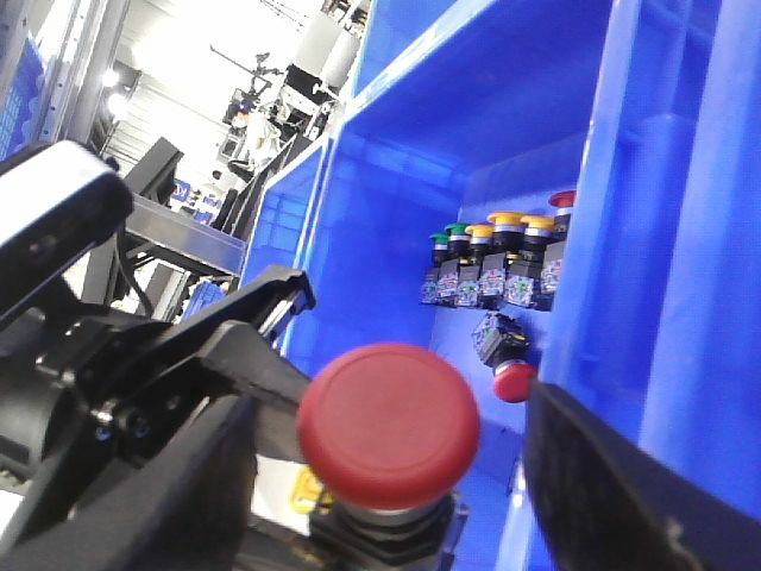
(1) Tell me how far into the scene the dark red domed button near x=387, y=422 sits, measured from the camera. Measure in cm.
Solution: About 11.9 cm.
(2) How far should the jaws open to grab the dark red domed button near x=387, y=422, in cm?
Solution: 3.7 cm wide.
